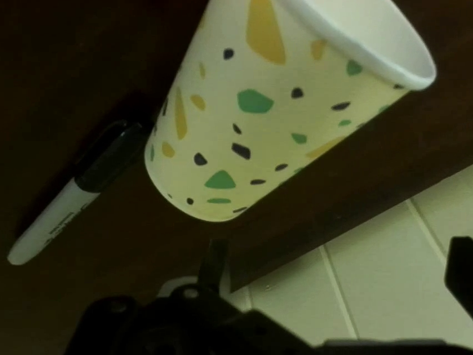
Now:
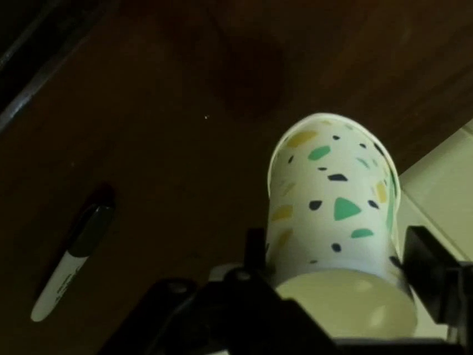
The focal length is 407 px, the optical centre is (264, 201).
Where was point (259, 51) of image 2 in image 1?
out of view
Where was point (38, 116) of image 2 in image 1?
out of view
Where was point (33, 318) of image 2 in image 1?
[11, 260]
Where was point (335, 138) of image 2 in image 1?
moved
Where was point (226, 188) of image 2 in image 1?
hidden
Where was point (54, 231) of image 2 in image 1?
[54, 150]
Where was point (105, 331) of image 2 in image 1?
[108, 286]
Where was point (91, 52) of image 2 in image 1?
out of view
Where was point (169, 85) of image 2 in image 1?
out of view
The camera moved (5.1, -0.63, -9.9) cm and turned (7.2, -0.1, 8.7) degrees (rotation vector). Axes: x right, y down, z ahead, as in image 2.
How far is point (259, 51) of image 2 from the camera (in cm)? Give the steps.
Match in image 1: out of view, so can't triangulate
Depth ≈ 28.1 cm
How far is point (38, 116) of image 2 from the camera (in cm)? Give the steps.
Match in image 1: out of view, so can't triangulate
Depth ≈ 26.3 cm
